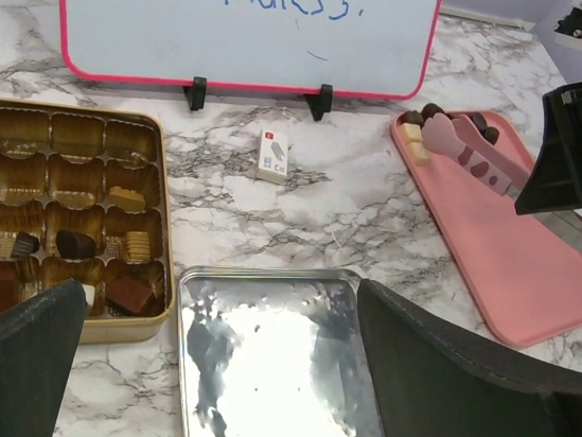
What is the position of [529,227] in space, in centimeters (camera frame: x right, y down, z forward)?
(29.9, 1.2, 61.4)

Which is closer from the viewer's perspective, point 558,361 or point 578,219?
point 578,219

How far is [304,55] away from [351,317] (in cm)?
28.4

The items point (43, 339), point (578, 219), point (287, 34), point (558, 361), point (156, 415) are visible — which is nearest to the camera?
point (43, 339)

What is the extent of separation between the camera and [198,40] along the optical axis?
17.84 inches

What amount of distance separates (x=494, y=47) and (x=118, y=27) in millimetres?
656

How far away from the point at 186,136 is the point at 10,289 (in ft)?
0.759

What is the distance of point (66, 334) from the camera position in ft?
0.408

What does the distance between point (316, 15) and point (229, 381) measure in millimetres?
382

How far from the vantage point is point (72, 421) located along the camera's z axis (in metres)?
0.302

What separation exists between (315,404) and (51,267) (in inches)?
9.30

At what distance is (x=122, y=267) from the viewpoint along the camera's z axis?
1.080 ft

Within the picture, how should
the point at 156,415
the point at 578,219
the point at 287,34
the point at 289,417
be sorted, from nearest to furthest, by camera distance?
the point at 156,415
the point at 289,417
the point at 578,219
the point at 287,34

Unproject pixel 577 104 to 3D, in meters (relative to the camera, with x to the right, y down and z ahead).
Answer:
(0.226, -0.090, 0.391)

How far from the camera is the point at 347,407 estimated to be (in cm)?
39.3

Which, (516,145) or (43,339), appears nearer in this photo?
(43,339)

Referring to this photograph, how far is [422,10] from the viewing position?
0.557 meters

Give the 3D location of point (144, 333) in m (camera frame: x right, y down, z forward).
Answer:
(-0.109, 0.085, 0.329)

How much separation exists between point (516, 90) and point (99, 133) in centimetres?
67.4

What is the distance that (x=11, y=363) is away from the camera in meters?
0.093

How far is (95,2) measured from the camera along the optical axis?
40.1cm

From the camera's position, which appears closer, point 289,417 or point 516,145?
point 289,417

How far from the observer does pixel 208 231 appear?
420mm
